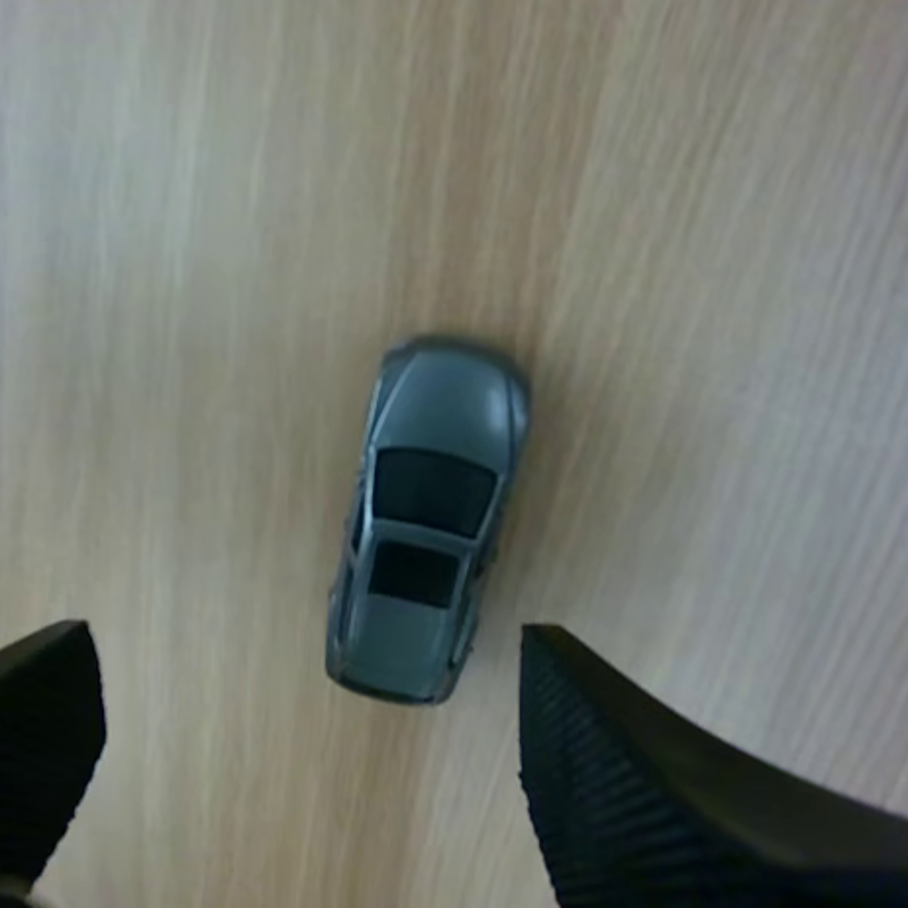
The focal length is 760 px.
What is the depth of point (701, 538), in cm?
13.6
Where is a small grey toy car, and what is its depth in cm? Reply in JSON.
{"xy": [424, 518], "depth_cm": 12.4}
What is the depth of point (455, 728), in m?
0.16
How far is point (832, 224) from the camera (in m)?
0.12
